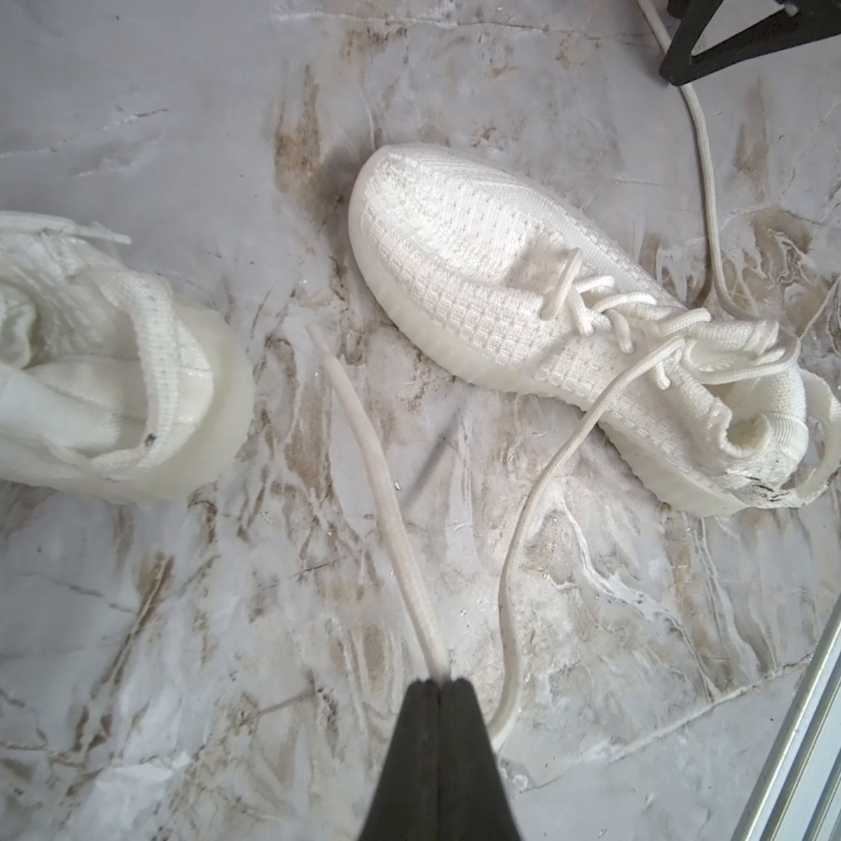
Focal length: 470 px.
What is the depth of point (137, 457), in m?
0.139
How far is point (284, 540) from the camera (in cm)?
20.7
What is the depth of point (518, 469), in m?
0.236
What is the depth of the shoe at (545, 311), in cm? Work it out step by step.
Physical span ≈ 22.7 cm
Edges: (351, 199), (829, 475)
Span in pixels = √((829 - 351)² + (475 - 199)²) = 552 px
Depth = focal length × physical span / span in pixels = 470 × 22.7 / 552 = 19.3 cm
